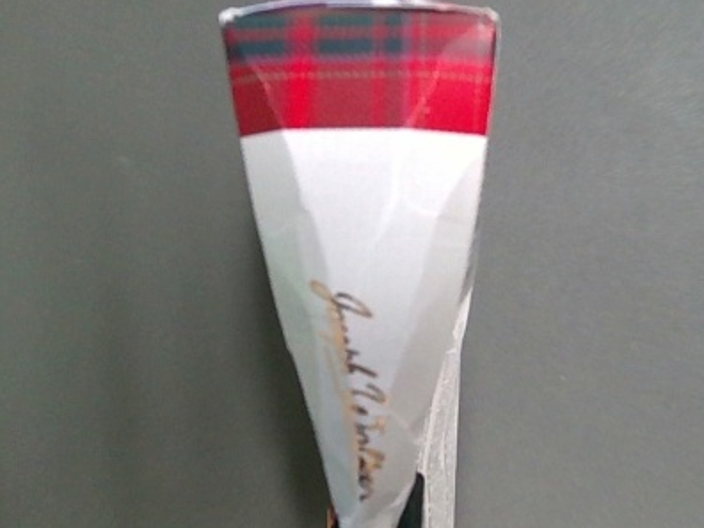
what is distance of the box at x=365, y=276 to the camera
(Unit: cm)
approximately 10.7 centimetres
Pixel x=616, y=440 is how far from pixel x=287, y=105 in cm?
approximately 19.2 centimetres
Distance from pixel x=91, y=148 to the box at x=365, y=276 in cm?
approximately 19.3 centimetres
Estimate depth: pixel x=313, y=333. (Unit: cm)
approximately 10.9 centimetres
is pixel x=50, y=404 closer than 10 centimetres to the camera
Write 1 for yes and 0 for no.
0
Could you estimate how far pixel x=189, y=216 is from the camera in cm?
approximately 26.3 centimetres
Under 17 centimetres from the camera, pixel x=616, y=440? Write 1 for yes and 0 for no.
0
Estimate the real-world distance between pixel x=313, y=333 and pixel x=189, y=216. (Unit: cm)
approximately 16.5 centimetres
